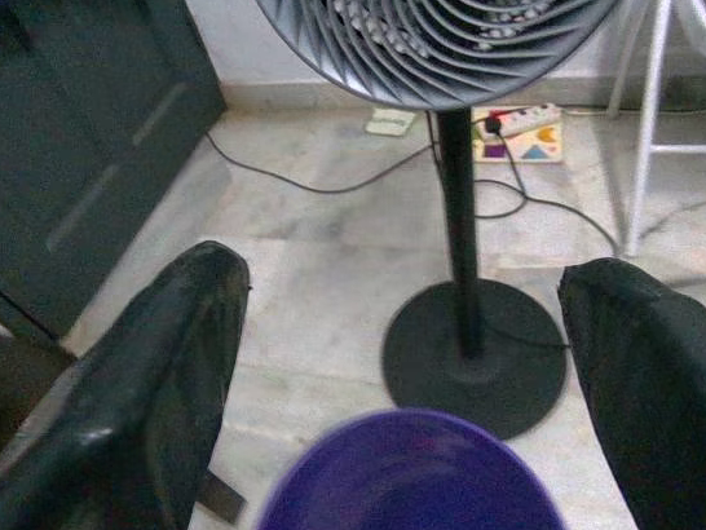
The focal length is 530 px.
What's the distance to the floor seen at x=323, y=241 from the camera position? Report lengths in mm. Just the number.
1058

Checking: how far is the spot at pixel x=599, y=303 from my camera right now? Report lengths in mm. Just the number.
88

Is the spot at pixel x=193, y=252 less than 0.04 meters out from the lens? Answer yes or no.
no

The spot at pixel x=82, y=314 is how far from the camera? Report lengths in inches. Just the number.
42.0

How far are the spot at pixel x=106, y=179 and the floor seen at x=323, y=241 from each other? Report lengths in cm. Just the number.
47.0

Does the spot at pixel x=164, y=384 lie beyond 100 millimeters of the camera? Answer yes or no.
no

